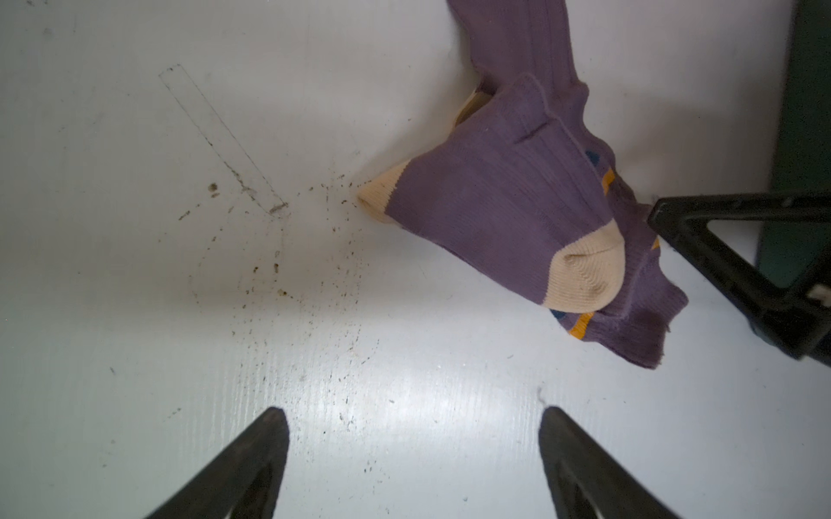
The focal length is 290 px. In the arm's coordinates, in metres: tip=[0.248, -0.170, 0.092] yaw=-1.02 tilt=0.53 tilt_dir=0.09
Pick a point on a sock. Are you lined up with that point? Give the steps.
Sock: at (497, 195)
Where the gripper would land: (377, 350)
Offset right in the image ≈ 0.063 m
Offset up in the image ≈ 0.084 m
Image right, in the arm's axes = (cos(yaw), sin(yaw)) = (cos(-1.02), sin(-1.02)) = (0.523, -0.852)
Image up, in the arm's axes = (-sin(yaw), cos(yaw)) = (0.852, 0.523)
Move = offset right × image right + offset up × image up = 0.063 × (0.523, -0.852) + 0.084 × (0.852, 0.523) = (0.105, -0.010) m
New position = tip + move = (0.248, -0.170) + (0.105, -0.010) = (0.353, -0.180) m
Distance to move = √(0.105² + (-0.010)²) = 0.105 m
Lined up (within 0.02 m)? 0.105 ≥ 0.02, so no
